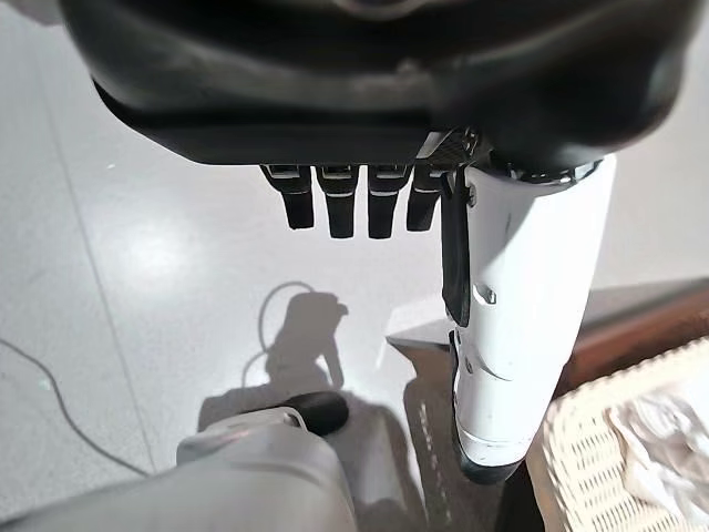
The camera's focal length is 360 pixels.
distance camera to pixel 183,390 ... 53.9 centimetres
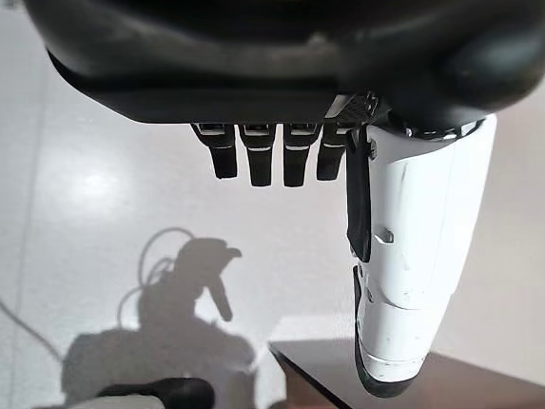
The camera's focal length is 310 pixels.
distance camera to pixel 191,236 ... 55.4 centimetres
